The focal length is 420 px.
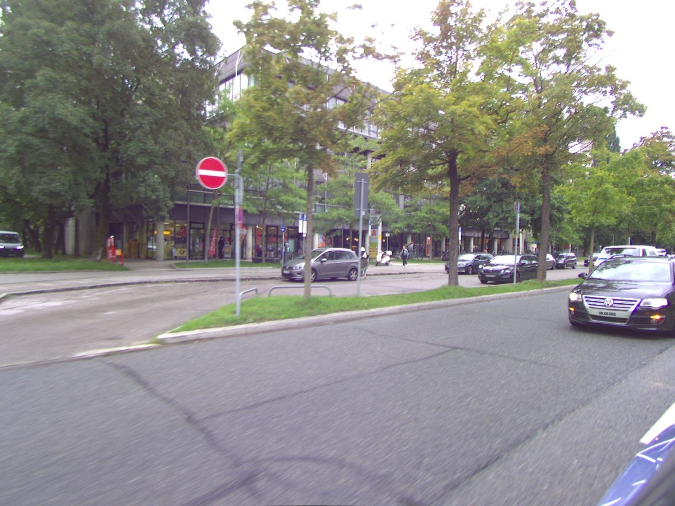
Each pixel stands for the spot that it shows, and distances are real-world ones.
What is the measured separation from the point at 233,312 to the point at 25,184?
11.7 metres

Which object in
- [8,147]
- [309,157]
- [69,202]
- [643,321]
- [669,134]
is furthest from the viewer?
[669,134]

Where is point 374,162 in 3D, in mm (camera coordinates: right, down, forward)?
(1370, -3257, 15735)

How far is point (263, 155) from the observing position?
990 centimetres

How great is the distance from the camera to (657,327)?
781 centimetres

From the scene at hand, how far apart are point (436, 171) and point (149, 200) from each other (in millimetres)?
12084

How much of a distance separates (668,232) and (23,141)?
153 feet

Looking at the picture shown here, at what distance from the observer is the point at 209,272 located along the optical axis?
21.0m

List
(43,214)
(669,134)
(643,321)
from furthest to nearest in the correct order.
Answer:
(669,134)
(43,214)
(643,321)

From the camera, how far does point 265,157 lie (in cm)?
984

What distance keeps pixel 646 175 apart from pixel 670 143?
753 cm

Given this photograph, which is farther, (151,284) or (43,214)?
(43,214)

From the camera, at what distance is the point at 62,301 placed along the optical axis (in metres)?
10.7

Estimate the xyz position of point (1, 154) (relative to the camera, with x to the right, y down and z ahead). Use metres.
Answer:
(-11.10, -3.13, 13.21)

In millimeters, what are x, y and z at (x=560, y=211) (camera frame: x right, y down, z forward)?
(21290, -3866, 41361)

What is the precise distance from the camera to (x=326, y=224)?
112 ft

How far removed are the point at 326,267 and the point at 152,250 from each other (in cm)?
2010

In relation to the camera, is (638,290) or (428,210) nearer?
(638,290)

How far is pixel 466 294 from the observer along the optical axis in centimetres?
1363

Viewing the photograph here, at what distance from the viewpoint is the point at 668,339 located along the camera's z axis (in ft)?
25.0

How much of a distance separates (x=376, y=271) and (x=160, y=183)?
1384 cm

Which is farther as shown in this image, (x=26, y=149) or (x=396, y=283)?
(x=396, y=283)

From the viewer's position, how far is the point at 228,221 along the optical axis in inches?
1346
